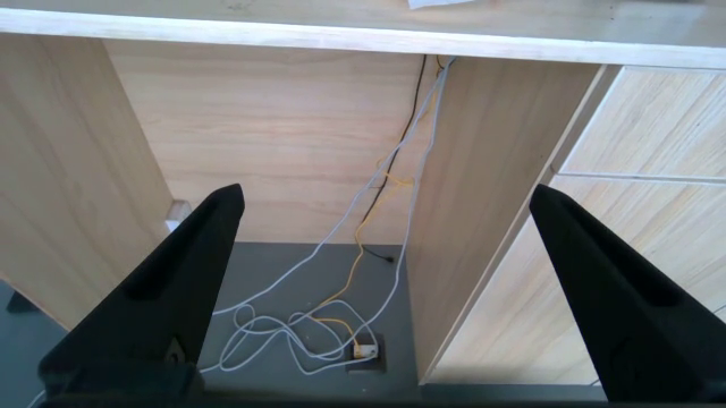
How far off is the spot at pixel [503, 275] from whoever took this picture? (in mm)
590 millimeters
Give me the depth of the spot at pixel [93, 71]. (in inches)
31.4 inches
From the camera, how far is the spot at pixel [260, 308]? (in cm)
118.4 centimeters
